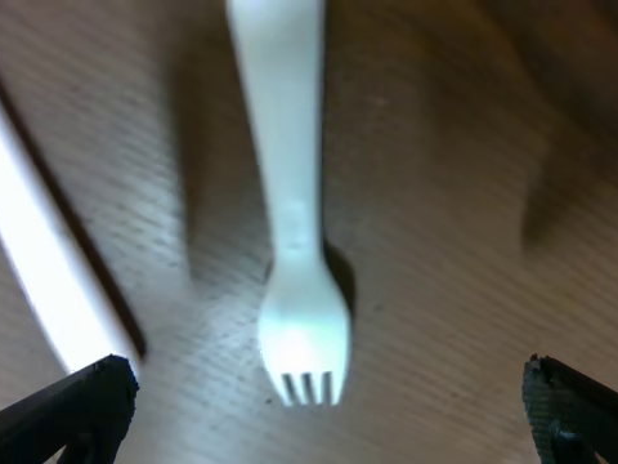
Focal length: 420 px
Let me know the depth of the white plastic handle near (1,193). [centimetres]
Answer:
11.0cm
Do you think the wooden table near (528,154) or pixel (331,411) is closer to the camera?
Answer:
the wooden table near (528,154)
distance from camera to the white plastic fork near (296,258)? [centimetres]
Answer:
11.5cm
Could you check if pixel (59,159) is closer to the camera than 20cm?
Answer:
yes
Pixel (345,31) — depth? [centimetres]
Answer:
9.5cm
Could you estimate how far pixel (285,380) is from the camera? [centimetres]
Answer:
13.1cm
